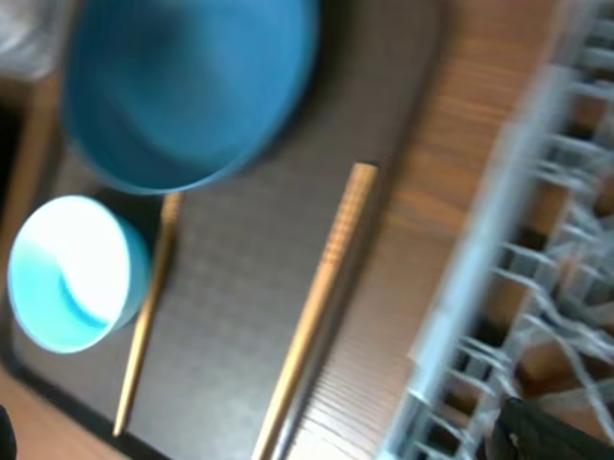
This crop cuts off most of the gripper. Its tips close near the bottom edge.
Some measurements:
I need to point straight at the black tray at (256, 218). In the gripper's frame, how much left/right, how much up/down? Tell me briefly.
The gripper should go 0.3 in right and 1.8 in down.
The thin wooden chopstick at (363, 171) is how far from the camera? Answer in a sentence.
The thin wooden chopstick at (363, 171) lies at roughly 13.1 in from the camera.
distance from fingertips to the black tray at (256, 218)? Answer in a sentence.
The gap between the jaw tips and the black tray at (256, 218) is about 11.0 in.
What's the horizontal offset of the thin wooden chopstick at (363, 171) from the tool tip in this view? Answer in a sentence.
The left-right offset of the thin wooden chopstick at (363, 171) with respect to the end effector is 3.1 in right.
